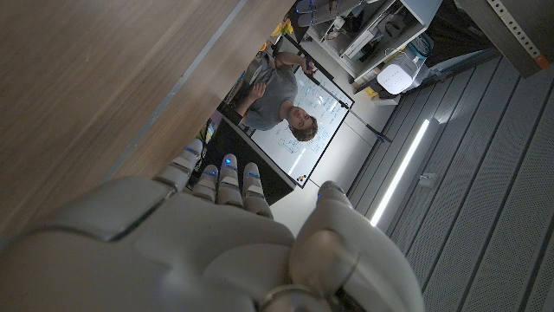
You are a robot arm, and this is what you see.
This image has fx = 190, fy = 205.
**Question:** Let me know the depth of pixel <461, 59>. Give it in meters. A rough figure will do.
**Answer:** 2.13 m

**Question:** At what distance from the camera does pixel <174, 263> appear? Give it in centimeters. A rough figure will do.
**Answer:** 5 cm

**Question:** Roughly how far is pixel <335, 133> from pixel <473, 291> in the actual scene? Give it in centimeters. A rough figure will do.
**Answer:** 167 cm

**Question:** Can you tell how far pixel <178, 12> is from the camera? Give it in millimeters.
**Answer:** 189 mm

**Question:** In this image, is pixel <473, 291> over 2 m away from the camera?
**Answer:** No

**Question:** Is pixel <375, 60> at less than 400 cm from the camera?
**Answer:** Yes

